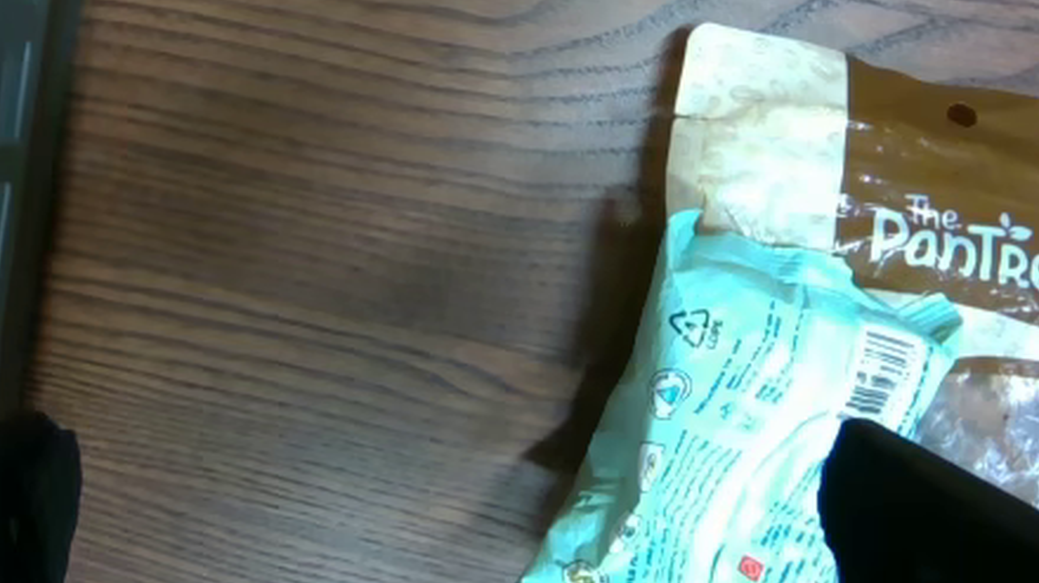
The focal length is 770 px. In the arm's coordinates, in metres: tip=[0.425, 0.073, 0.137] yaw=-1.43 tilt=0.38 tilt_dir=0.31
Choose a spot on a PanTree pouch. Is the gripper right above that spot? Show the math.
PanTree pouch: pixel (988, 197)
Spot straight below the gripper: (460, 255)
Gap right in the image ≈ 0.137 m
Gap up in the image ≈ 0.023 m
Image right, in the arm's axes = (cos(yaw), sin(yaw)) = (cos(-1.43), sin(-1.43)) = (0.140, -0.990)
Image up, in the arm's axes = (-sin(yaw), cos(yaw)) = (0.990, 0.140)
Move = gap right * image right + gap up * image up = 0.137 * (0.140, -0.990) + 0.023 * (0.990, 0.140) = (0.042, -0.132) m
Goal = tip + move = (0.425, 0.073) + (0.042, -0.132) = (0.467, -0.059) m
Length of the move = sqrt(0.042^2 + (-0.132)^2) = 0.139 m
Lined up (within 0.02 m)? 0.139 >= 0.02, so no
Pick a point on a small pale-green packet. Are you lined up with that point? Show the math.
Small pale-green packet: pixel (773, 357)
Spot straight below the gripper: (460, 255)
Gap right in the image ≈ 0.076 m
Gap up in the image ≈ -0.014 m
Image right, in the arm's axes = (cos(yaw), sin(yaw)) = (cos(-1.43), sin(-1.43)) = (0.140, -0.990)
Image up, in the arm's axes = (-sin(yaw), cos(yaw)) = (0.990, 0.140)
Move = gap right * image right + gap up * image up = 0.076 * (0.140, -0.990) + (-0.014) * (0.990, 0.140) = (-0.003, -0.077) m
Goal = tip + move = (0.425, 0.073) + (-0.003, -0.077) = (0.422, -0.004) m
Length of the move = sqrt((-0.003)^2 + (-0.077)^2) = 0.077 m
Lined up (within 0.02 m)? 0.077 >= 0.02, so no
